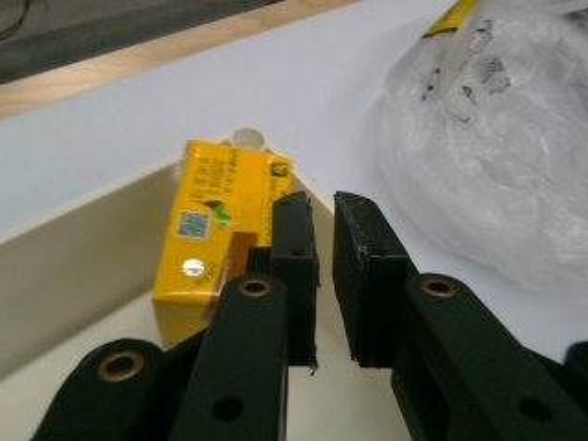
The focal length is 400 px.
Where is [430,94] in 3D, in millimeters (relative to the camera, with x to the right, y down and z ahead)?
(93, -86, 274)

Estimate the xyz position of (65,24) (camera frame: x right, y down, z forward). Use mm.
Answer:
(-769, -659, 1297)

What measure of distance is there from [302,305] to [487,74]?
14.83 inches

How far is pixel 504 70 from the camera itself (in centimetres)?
37.4

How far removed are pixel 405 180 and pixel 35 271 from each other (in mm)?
213

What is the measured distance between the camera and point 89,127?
0.894 ft

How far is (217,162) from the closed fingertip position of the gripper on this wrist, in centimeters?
5.1

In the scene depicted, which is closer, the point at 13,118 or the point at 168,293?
the point at 168,293

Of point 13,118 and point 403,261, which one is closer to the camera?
point 403,261

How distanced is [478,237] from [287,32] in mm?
256

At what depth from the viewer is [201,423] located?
0.150 ft

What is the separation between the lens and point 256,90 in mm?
325

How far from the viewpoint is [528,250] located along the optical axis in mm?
247

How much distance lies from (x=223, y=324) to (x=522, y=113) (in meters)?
0.408

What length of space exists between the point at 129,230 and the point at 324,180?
152mm

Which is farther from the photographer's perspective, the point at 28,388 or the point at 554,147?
the point at 554,147

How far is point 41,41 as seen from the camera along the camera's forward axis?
123.6 centimetres

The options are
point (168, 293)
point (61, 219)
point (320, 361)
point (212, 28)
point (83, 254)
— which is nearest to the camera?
point (168, 293)

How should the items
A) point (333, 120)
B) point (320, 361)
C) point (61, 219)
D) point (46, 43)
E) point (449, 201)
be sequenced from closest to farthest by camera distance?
1. point (61, 219)
2. point (320, 361)
3. point (449, 201)
4. point (333, 120)
5. point (46, 43)

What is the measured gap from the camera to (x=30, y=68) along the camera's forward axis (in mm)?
1165

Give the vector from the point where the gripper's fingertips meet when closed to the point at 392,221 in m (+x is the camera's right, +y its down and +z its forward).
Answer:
(0.063, -0.006, 0.171)

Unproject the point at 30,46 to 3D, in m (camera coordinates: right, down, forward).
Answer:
(-0.833, -0.549, 1.214)

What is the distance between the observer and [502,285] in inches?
10.84

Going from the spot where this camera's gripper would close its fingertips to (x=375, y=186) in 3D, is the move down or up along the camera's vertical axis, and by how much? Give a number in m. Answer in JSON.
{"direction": "up", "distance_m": 0.032}

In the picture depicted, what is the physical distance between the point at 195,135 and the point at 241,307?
0.799 ft

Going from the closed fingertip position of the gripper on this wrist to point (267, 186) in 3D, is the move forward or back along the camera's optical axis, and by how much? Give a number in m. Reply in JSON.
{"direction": "forward", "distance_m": 0.026}

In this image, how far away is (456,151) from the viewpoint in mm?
258
